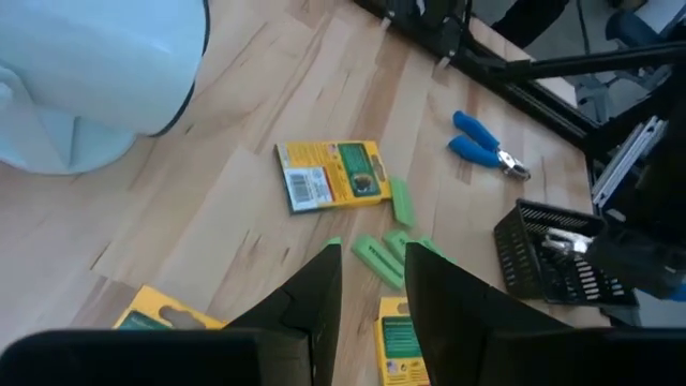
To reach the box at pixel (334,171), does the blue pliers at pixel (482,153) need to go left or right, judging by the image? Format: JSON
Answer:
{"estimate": "left"}
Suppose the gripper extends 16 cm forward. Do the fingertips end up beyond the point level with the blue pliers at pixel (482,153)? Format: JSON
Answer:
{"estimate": false}
